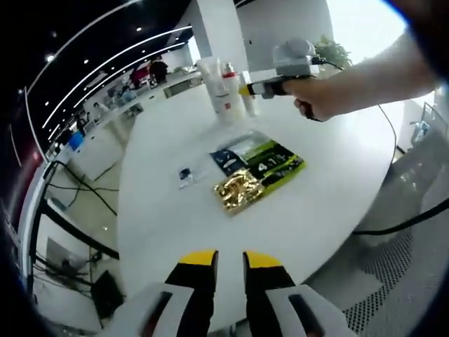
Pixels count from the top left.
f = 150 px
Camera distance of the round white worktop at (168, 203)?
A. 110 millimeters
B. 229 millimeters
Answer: B
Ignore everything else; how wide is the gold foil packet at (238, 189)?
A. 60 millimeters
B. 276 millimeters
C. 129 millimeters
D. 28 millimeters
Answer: A
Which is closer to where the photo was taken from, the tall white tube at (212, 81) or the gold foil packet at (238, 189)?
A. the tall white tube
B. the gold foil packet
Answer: B
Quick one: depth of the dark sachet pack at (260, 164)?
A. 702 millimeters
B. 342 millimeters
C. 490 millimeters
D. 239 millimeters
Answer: D
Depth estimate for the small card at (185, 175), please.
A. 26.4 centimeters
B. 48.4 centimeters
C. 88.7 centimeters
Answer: A
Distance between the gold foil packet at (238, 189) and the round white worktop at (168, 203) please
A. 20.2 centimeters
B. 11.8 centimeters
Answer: B
